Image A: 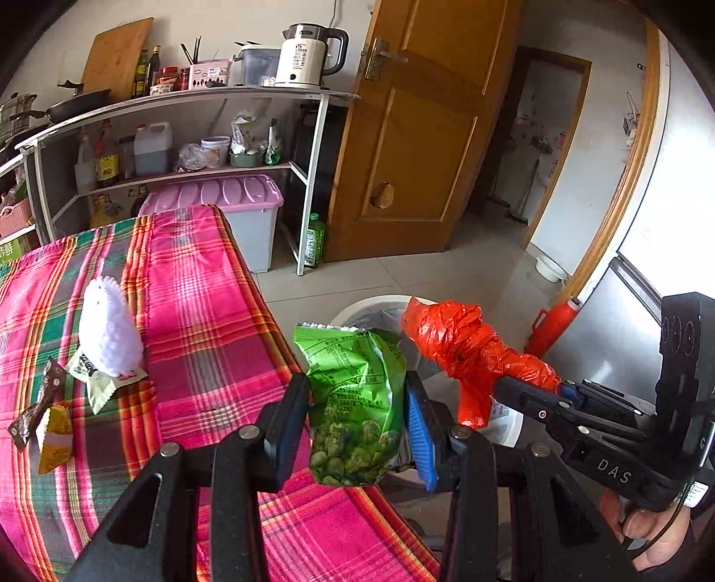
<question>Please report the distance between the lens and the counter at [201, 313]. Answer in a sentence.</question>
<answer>The depth of the counter at [201, 313] is 21.5 centimetres.</answer>
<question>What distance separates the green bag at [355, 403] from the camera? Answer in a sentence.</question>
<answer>The green bag at [355, 403] appears at a camera distance of 10.2 centimetres.</answer>
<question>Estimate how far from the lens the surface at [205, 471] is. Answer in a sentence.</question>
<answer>The surface at [205, 471] is at a depth of 6.1 centimetres.</answer>
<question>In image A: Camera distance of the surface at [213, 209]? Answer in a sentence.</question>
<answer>The surface at [213, 209] sits 36.5 centimetres from the camera.</answer>
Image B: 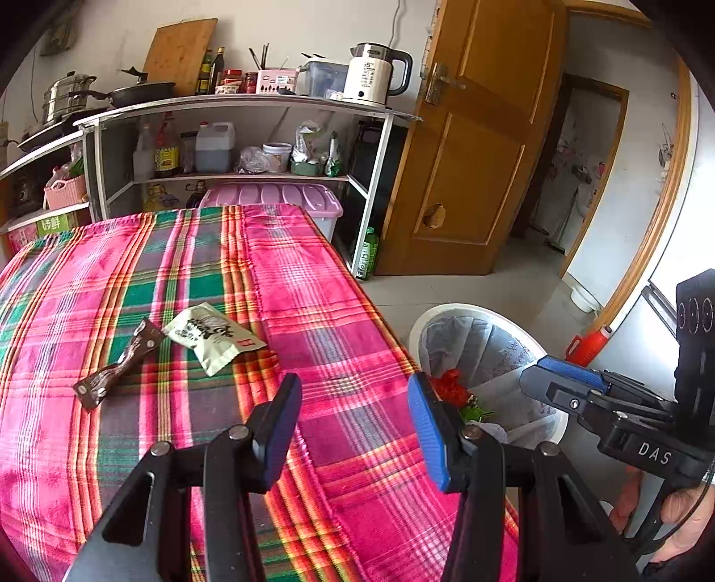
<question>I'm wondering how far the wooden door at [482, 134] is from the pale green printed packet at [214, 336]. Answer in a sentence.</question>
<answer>The pale green printed packet at [214, 336] and the wooden door at [482, 134] sit about 125.1 centimetres from each other.</answer>
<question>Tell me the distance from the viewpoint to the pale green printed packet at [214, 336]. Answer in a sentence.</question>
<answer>Relative to the camera, the pale green printed packet at [214, 336] sits at a depth of 18.0 centimetres.</answer>
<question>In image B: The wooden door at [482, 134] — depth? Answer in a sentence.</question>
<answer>The depth of the wooden door at [482, 134] is 91.8 centimetres.</answer>
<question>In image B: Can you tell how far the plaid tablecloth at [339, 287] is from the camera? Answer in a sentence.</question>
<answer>The distance between the lens and the plaid tablecloth at [339, 287] is 28.2 centimetres.</answer>
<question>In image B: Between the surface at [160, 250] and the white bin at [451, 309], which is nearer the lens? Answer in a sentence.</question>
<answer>Between the white bin at [451, 309] and the surface at [160, 250], the one more in the foreground is the surface at [160, 250].</answer>
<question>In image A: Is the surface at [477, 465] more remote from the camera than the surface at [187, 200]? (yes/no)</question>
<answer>no</answer>
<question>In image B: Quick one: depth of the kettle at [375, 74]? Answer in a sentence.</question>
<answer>The camera's distance to the kettle at [375, 74] comes out to 62.2 centimetres.</answer>
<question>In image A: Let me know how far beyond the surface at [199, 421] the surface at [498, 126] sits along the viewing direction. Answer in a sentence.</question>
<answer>The depth offset of the surface at [498, 126] relative to the surface at [199, 421] is 183.5 centimetres.</answer>
